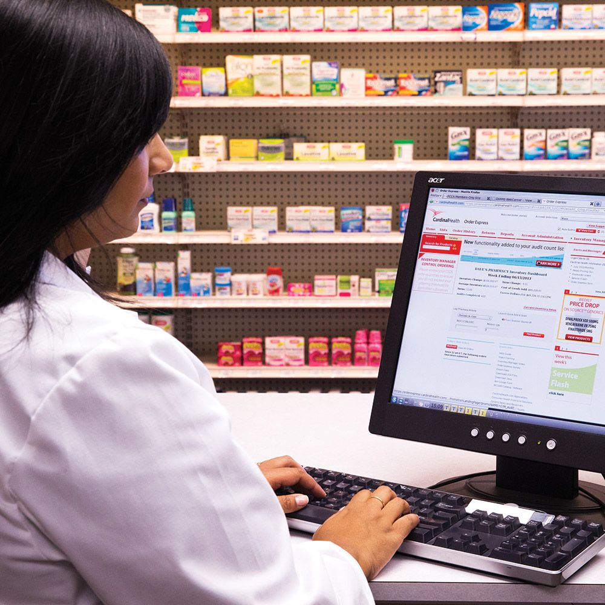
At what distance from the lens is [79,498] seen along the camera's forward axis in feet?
1.98

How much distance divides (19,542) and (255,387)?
3704mm

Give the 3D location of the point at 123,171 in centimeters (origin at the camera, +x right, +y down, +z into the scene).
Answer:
(-17, -12, 71)

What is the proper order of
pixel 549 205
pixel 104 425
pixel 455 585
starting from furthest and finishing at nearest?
pixel 549 205
pixel 455 585
pixel 104 425

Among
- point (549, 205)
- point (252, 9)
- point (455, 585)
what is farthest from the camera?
point (252, 9)

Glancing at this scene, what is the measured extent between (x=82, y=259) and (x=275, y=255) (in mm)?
2979

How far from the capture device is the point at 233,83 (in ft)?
12.4

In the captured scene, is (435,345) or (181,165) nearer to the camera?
(435,345)

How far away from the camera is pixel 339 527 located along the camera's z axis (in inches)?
34.5

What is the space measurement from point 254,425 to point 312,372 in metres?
2.51

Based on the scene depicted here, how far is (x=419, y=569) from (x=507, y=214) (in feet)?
1.74

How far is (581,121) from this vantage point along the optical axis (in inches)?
163

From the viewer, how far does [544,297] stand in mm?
1069

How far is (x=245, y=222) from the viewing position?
3.89 m

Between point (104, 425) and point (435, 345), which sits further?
point (435, 345)

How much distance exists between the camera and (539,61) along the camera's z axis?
4.14 metres

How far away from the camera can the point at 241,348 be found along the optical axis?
411cm

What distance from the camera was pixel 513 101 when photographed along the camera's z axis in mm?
3719

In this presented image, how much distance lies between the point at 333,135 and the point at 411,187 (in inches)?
21.0

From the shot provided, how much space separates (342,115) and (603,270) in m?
3.31

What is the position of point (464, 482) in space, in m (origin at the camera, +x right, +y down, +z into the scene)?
(0.25, 0.28, 1.17)

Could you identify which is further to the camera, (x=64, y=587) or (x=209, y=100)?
(x=209, y=100)

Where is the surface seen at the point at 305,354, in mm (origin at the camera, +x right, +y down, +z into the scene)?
(15, 296, 4211)
